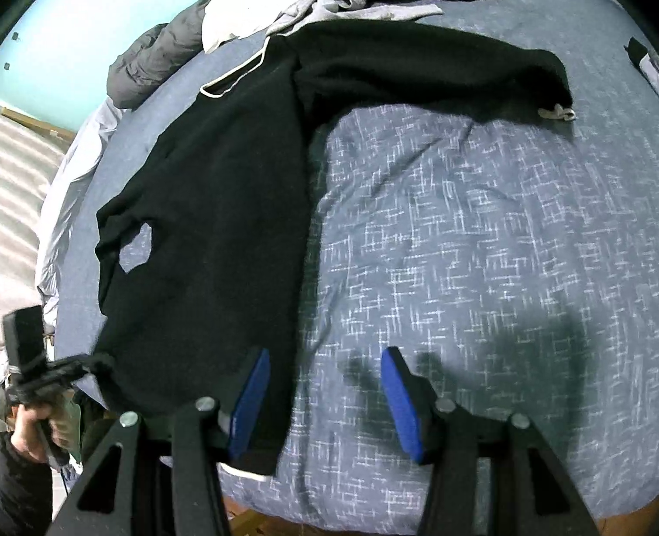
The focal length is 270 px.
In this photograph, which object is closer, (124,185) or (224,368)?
(224,368)

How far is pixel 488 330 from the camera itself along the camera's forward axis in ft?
0.47

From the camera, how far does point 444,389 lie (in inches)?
5.49

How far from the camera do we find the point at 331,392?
0.16 m

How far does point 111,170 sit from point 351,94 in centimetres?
85.5

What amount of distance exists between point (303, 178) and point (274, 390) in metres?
0.17

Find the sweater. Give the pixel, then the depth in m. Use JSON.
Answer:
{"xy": [221, 203], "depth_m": 0.263}

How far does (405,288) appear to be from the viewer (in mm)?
169

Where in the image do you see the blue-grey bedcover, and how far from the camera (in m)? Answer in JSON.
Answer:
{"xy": [456, 247], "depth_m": 0.165}

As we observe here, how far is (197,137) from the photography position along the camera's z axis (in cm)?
33.0

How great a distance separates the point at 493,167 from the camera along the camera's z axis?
168 mm

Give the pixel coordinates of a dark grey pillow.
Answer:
(150, 63)

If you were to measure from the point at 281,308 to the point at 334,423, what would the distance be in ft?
0.30

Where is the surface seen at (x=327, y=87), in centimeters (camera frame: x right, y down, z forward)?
(-0.1, -18.1, 22.5)

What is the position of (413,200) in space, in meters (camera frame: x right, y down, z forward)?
(0.064, -0.052, 0.193)

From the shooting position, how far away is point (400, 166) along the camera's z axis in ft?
0.68

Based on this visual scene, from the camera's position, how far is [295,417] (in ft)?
0.55

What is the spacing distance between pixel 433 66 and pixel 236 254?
0.769 ft

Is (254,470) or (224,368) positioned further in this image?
(224,368)
